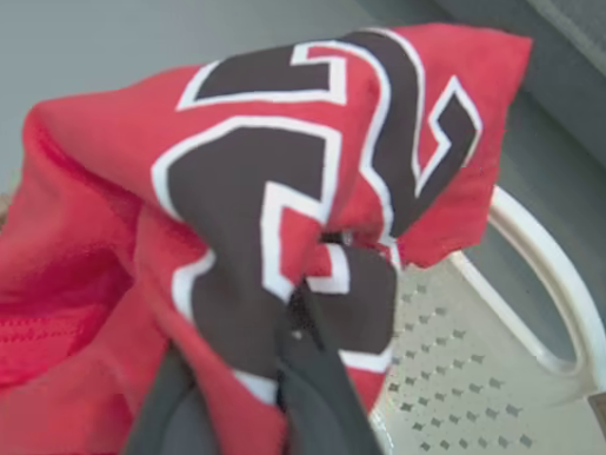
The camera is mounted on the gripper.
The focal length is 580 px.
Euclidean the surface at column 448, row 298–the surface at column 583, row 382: 63 mm
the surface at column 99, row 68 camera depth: 395 mm
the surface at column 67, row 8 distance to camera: 406 mm
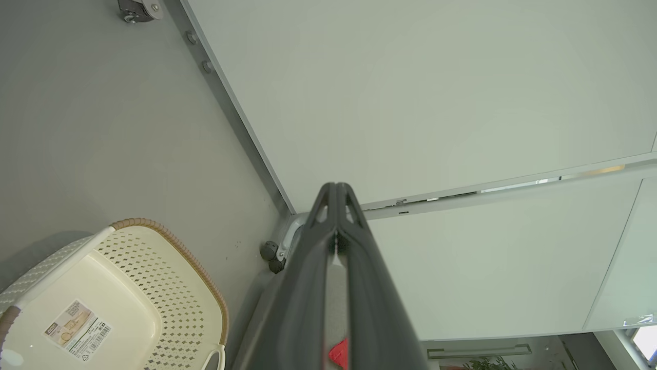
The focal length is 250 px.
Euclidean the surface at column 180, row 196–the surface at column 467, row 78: 777 mm
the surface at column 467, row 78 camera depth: 641 mm
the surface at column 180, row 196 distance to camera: 597 mm
